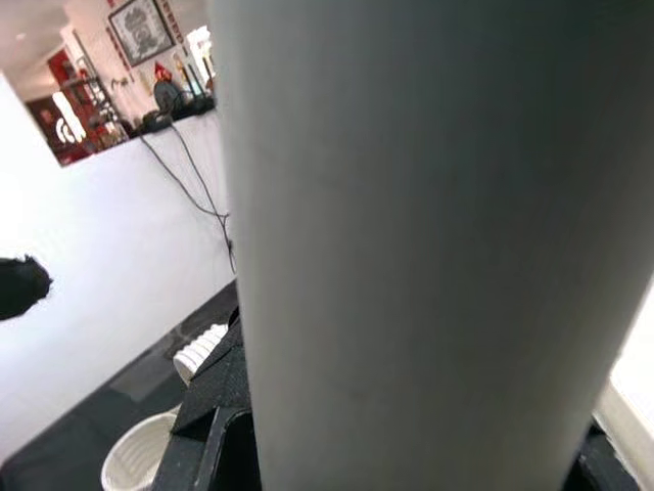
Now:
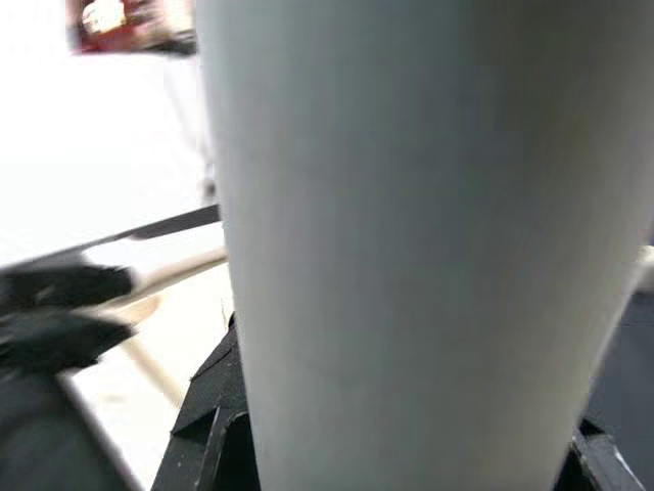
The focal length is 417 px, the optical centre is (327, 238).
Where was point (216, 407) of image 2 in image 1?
on the gripper
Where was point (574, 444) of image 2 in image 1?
on the gripper
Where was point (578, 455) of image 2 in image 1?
on the gripper
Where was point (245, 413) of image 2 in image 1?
on the gripper
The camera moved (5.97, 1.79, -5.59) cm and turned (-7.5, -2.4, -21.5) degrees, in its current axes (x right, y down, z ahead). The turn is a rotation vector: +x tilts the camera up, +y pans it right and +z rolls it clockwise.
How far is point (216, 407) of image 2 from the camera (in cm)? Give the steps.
Match in image 1: it moves with the camera, so can't triangulate
Depth by eye ≈ 6.7 cm
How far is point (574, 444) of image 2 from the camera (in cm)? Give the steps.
Match in image 1: it moves with the camera, so can't triangulate
Depth by eye ≈ 6.3 cm
